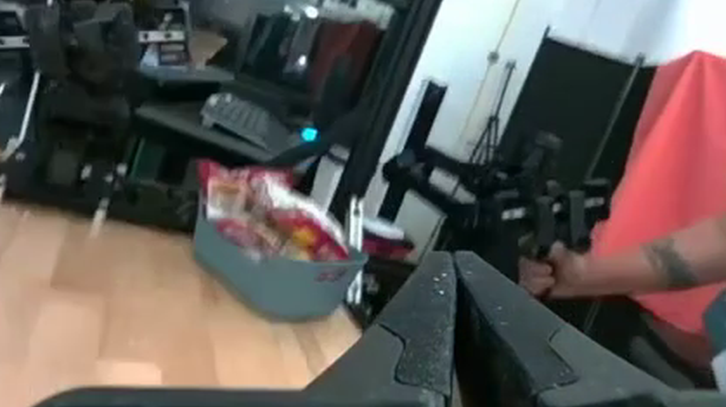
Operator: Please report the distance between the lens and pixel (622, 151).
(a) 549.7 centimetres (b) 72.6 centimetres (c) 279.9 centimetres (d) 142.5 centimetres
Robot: c
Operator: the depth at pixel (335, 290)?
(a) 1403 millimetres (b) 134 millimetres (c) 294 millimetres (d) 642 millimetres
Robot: d
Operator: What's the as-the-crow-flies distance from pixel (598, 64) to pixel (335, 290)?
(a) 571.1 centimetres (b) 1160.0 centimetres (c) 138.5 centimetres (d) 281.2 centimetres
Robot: d
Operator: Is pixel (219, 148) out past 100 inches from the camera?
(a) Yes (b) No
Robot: b
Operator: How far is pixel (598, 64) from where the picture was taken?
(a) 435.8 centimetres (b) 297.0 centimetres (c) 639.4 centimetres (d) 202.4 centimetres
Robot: b
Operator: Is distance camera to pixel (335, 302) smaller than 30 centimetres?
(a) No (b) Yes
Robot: a
